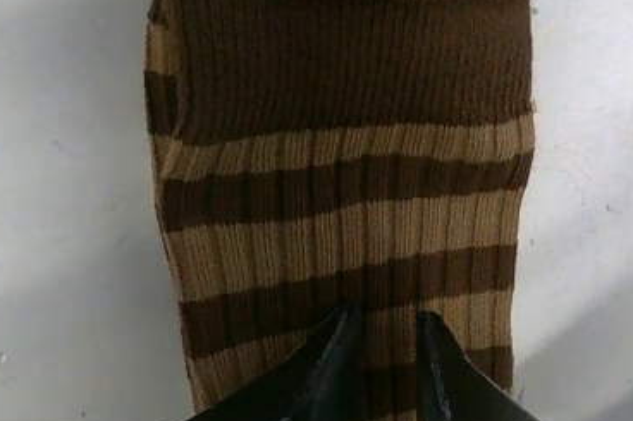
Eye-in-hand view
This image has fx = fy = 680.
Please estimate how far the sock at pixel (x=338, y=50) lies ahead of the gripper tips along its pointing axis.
2.3 centimetres.
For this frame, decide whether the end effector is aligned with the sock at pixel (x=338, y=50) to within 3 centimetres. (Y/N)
N.
